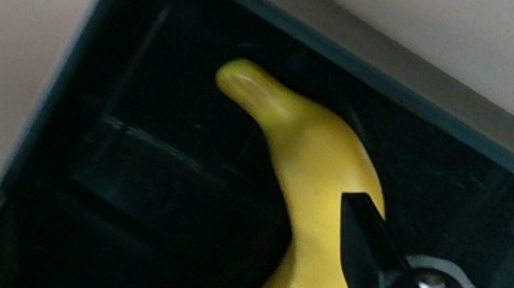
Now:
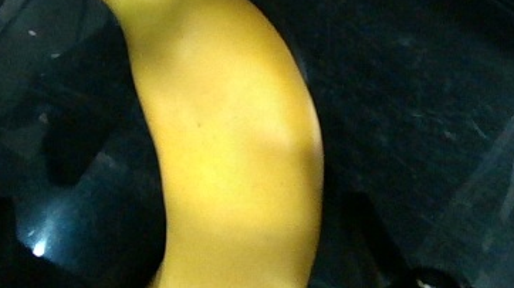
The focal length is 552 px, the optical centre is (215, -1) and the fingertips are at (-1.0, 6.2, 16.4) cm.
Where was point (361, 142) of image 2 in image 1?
[404, 190]
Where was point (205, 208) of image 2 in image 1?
[318, 236]
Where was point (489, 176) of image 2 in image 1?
[485, 209]
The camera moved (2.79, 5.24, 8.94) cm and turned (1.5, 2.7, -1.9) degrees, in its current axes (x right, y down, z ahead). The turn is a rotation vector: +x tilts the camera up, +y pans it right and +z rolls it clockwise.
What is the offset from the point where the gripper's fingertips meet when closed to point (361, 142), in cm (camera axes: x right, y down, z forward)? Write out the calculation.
In image 1: (404, 190)
Lens distortion: small
Corrected for the turn = (404, 190) rotated by (-1.5, -2.7, 1.9) degrees = (370, 209)
Disparity in y = 209 - 142 = 67 px
Pixels from centre = 209 - (-1) = 210 px
Depth = (focal length * move down - pixels from centre * move ahead) / disparity = (552 * 5.24 - 210 * 8.94) / 67 = (2892.48 - 1877.4) / 67 = 1015.08 / 67 = 15.2 cm
Right of the camera = (x - centre x) * depth / focal length = (361 - 215) * 15.2 / 552 = 4.0 cm
Down from the camera = (y - centre y) * depth / focal length = (142 - (-1)) * 15.2 / 552 = 3.9 cm
From the fingertips = (right, down, depth) - fingertips = (4.0, 3.9, 15.2) - (-1.0, 6.2, 16.4) = (5.0, -2.3, -1.2) cm
Between the fingers? no
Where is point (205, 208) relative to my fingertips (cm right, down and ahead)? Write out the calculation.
In image 1: (318, 236)
Lens distortion: small
Corrected for the turn = (318, 236) rotated by (-1.5, -2.7, 1.9) degrees = (284, 254)
Disparity in x = 284 - 205 = 79 px
Pixels from centre = 284 - 215 = 69 px
Depth = (focal length * move right - pixels from centre * move ahead) / disparity = (552 * 2.79 - 69 * 8.94) / 79 = (1540.08 - 616.86) / 79 = 923.22 / 79 = 11.7 cm
Right of the camera = (x - centre x) * depth / focal length = (205 - 215) * 11.7 / 552 = -0.2 cm
Down from the camera = (y - centre y) * depth / focal length = (208 - (-1)) * 11.7 / 552 = 4.4 cm
From the fingertips = (right, down, depth) - fingertips = (-0.2, 4.4, 11.7) - (-1.0, 6.2, 16.4) = (0.8, -1.8, -4.7) cm
Between the fingers? no
